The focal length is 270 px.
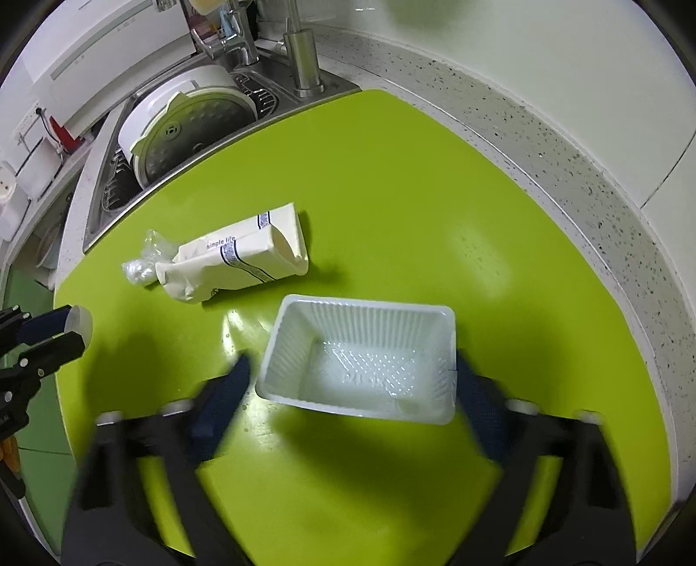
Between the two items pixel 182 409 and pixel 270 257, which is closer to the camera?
pixel 182 409

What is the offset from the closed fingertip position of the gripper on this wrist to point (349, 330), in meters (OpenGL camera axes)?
(0.000, 0.012, -0.004)

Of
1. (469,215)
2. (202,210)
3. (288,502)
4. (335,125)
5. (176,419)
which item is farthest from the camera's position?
(335,125)

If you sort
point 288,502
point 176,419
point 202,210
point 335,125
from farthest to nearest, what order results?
point 335,125, point 202,210, point 288,502, point 176,419

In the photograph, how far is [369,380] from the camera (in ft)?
0.452

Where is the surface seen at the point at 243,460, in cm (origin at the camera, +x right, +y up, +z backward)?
(-6.1, -10.4, -12.2)

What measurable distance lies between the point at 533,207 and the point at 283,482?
26.6 centimetres

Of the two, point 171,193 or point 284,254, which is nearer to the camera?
point 284,254

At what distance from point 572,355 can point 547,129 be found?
6.92 inches

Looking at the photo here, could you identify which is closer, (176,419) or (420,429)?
(176,419)

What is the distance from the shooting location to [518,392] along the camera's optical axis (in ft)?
0.415

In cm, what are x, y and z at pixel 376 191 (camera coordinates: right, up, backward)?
(2.1, 6.7, -19.2)

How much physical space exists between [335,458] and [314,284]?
0.340ft

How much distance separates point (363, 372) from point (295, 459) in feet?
0.210

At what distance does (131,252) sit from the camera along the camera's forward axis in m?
0.191

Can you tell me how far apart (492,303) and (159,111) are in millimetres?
340

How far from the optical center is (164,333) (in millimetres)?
156

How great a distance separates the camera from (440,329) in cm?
11.5

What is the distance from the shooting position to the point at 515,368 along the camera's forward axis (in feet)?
0.434

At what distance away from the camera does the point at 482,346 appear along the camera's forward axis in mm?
141

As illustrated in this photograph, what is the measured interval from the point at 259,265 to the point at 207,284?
0.120 ft

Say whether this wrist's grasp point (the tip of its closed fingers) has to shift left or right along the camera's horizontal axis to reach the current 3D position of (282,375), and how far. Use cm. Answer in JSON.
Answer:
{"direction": "left", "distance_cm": 3.1}

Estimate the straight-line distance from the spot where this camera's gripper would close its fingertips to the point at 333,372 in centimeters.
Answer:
2.0

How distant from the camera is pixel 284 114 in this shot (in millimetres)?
248

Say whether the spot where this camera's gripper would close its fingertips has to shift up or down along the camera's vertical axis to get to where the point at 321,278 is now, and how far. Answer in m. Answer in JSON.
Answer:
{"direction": "up", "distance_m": 0.038}

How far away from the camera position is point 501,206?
0.593ft

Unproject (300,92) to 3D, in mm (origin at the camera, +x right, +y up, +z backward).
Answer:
(-61, 239, -273)
